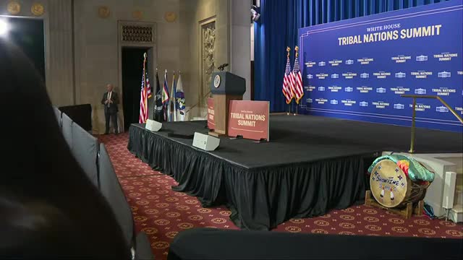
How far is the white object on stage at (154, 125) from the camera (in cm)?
661.3
